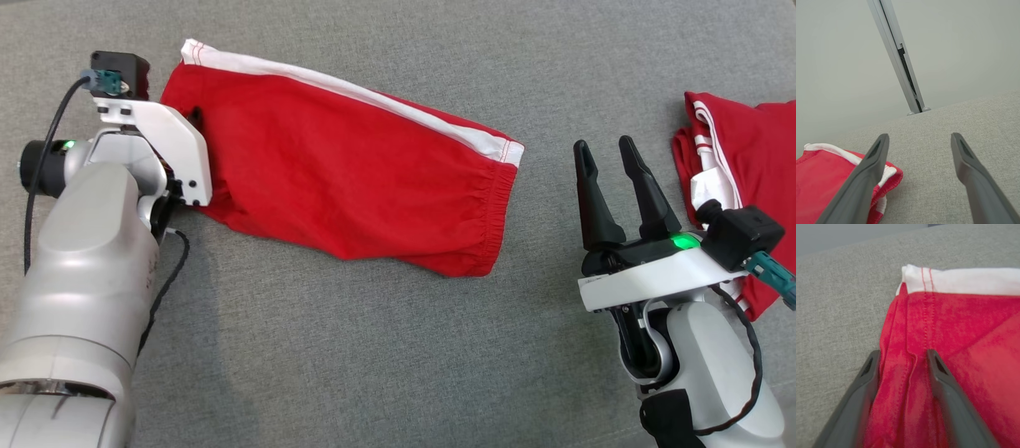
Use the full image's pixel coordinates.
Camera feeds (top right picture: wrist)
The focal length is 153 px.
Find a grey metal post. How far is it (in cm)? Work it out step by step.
Pixel: (901, 62)
Endpoints: (889, 58), (908, 51)
Span in the image = √((908 - 889)² + (58 - 51)²) = 20 px
True span ≈ 7.1 cm
Distance = focal length · true span / span in the image = 153 · 7.1 / 20 = 54.3 cm
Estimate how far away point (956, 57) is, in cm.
55.9
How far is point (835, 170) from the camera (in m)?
0.216
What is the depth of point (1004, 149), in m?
0.192
